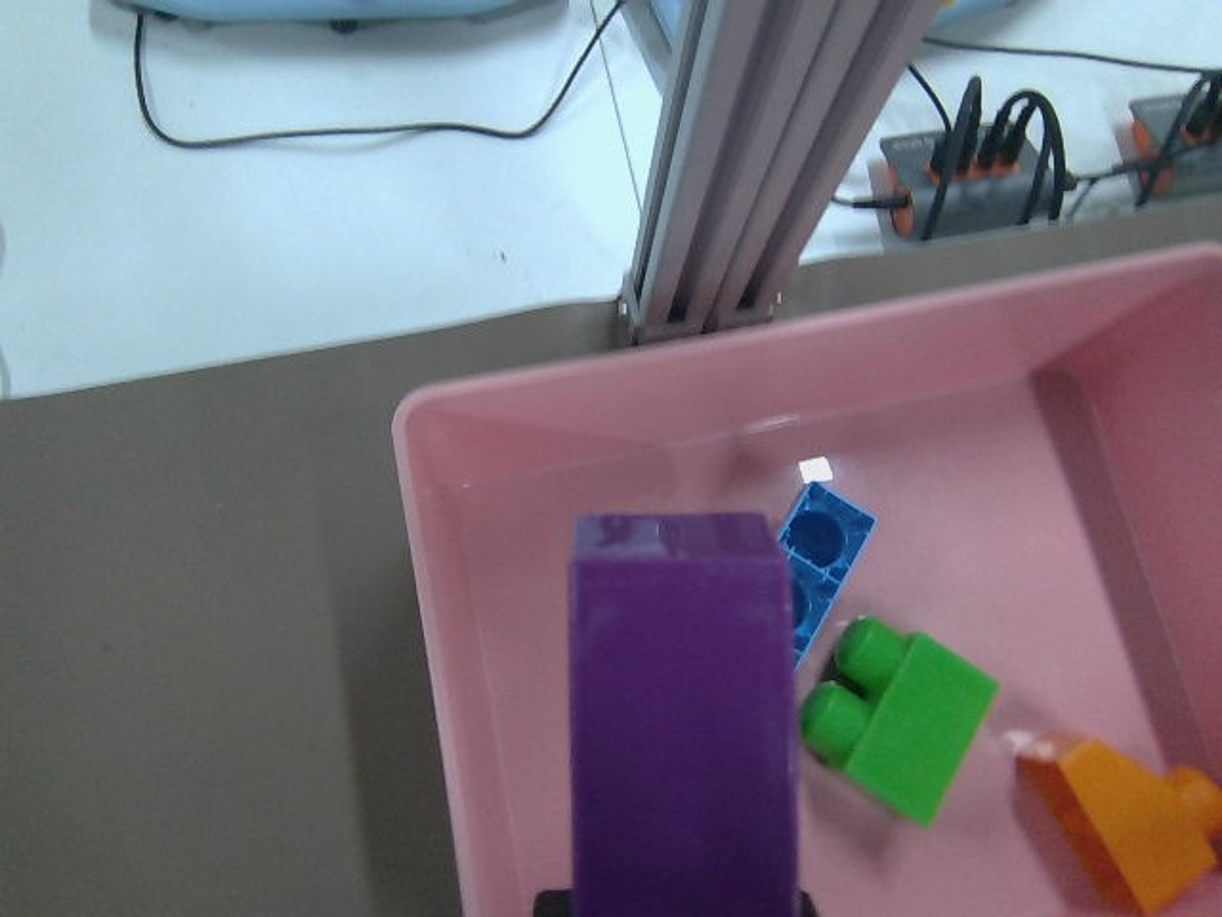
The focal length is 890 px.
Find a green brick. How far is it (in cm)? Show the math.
Position in the image: (905, 705)
Endpoints: (857, 782), (937, 643)
Span in pixels = √((937 - 857)² + (782 - 643)²) = 160 px
True span ≈ 6.0 cm
Distance = focal length · true span / span in pixels = 890 · 6.0 / 160 = 33.4 cm
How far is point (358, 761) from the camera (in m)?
0.338
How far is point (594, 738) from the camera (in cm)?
12.4
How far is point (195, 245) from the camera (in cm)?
54.4
